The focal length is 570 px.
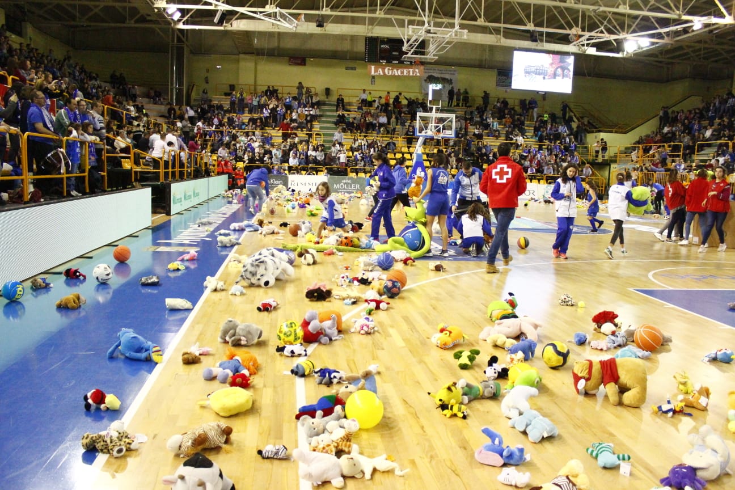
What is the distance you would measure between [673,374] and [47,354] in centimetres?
522

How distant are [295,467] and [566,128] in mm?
39046

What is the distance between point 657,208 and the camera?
23312 millimetres

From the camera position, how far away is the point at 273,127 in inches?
1316

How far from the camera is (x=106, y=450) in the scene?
3.25 meters

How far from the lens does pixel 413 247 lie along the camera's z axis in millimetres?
10141

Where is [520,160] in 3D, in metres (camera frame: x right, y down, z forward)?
(8.76, -4.83, 32.50)

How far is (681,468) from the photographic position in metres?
3.08

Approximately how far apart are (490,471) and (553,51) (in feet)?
109

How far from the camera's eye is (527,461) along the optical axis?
328cm

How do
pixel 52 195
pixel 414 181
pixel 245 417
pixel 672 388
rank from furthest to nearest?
pixel 414 181 > pixel 52 195 > pixel 672 388 > pixel 245 417

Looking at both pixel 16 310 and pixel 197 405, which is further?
pixel 16 310

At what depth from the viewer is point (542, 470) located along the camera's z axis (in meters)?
3.19

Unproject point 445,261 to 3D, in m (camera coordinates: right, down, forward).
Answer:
(1.37, 0.28, 9.95)

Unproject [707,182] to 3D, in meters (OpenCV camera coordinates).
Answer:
(7.46, -1.36, 12.44)

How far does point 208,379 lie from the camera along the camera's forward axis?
4.33 m

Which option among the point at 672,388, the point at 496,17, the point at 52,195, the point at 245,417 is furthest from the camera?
the point at 496,17

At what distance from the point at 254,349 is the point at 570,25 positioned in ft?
116

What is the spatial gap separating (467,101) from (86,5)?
23.7 meters

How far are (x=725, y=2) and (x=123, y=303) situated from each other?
98.4ft

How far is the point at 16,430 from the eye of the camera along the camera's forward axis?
3.46m

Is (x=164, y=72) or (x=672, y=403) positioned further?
(x=164, y=72)
